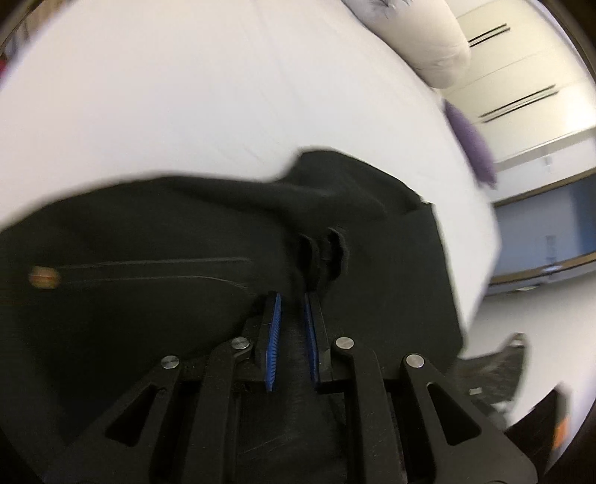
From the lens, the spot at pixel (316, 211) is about 5 in away.
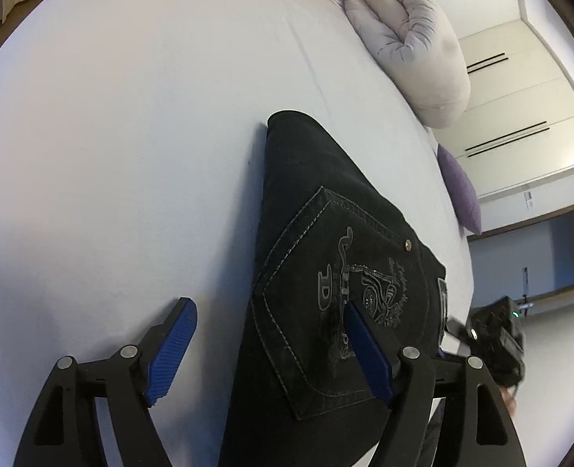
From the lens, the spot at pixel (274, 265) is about 5 in away.
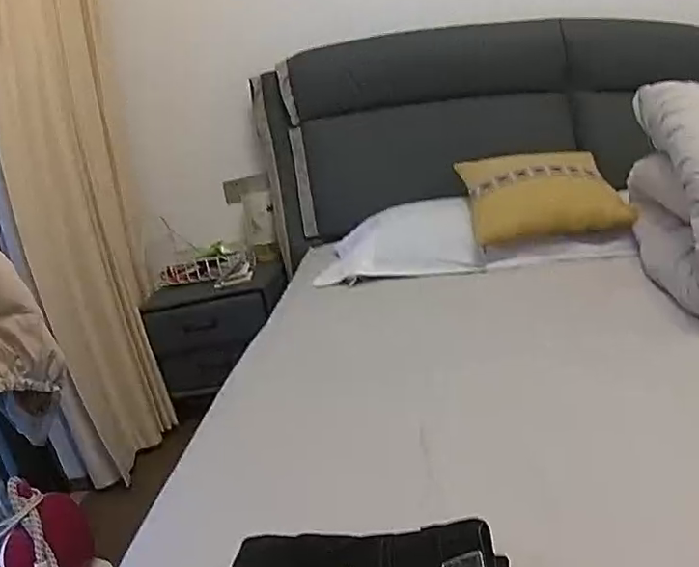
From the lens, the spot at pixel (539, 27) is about 71 in away.
